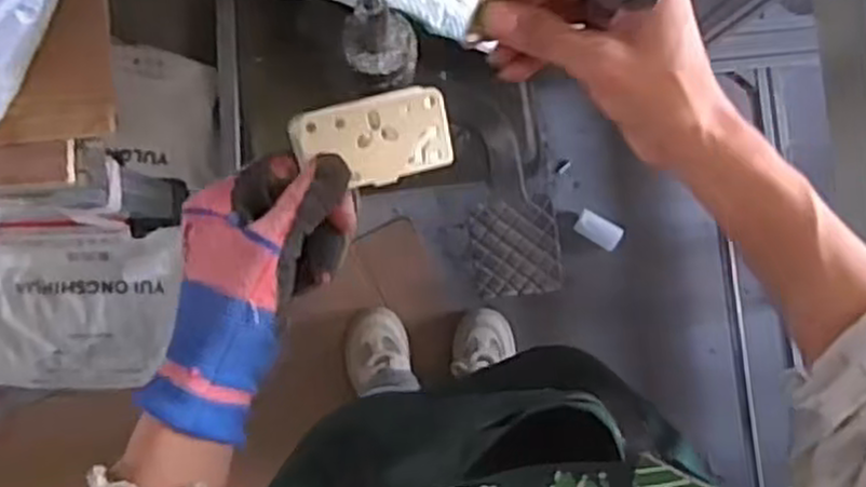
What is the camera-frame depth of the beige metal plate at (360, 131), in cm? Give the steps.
Edges: (294, 155), (448, 117)
Physical size across the line of sight: about 8.3 cm
Size in the image = sqrt((448 - 294)^2 + (155 - 117)^2) = 159 px
Focal length: about 820 px
Distance from the camera = focal length * physical size / size in the image = 820 * 8.3 / 159 = 42.8 cm
